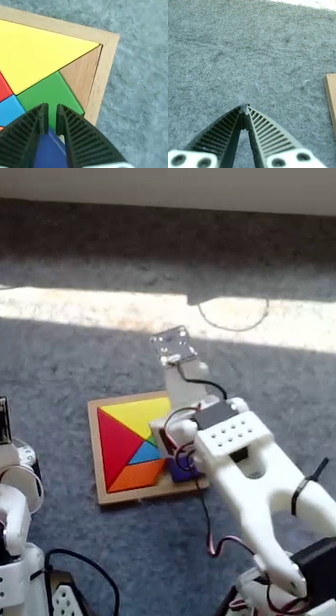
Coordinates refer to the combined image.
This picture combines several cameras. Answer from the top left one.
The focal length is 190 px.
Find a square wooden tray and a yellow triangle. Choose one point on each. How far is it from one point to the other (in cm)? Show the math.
Square wooden tray: at (106, 71), depth ≈ 13.3 cm
Yellow triangle: at (28, 52), depth ≈ 13.3 cm
Offset in the image plane ≈ 5.6 cm
Depth offset = 13.3 - 13.3 = 0.0 cm
Distance = √(offset in the image plane² + depth offset²) = √(5.6² + 0.0²) = 5.6 cm
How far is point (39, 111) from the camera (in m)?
0.12
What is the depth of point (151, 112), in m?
0.14
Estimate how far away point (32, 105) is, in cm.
13.5
